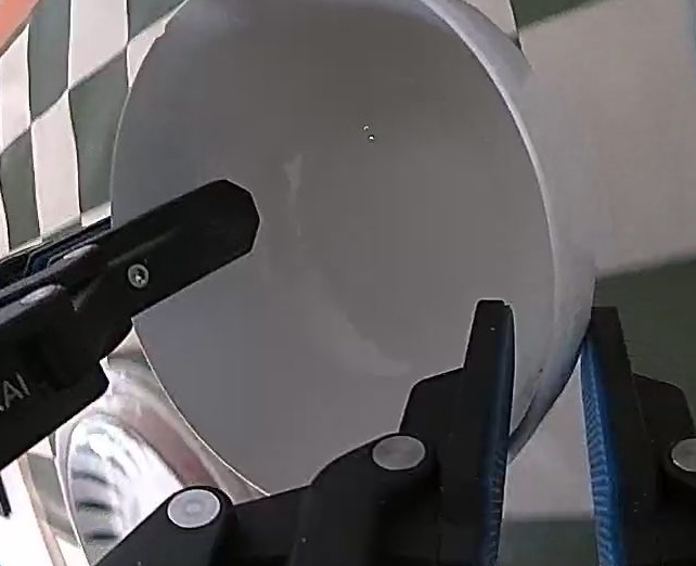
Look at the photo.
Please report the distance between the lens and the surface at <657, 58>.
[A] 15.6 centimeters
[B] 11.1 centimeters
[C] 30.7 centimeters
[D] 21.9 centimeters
[A]
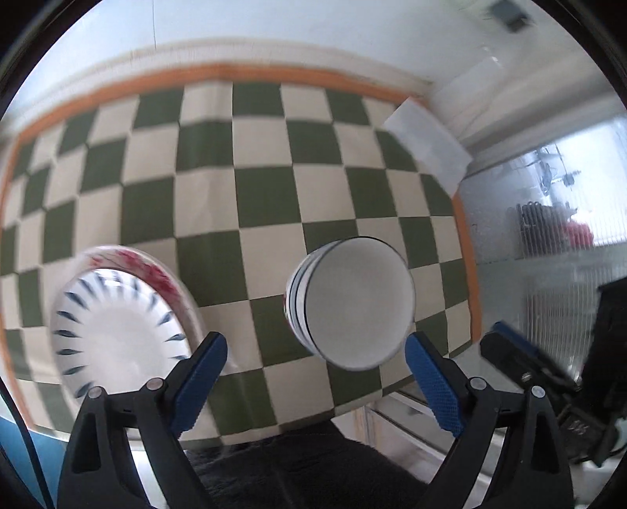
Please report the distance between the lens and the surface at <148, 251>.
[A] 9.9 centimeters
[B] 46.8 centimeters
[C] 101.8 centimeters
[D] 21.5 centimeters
[D]
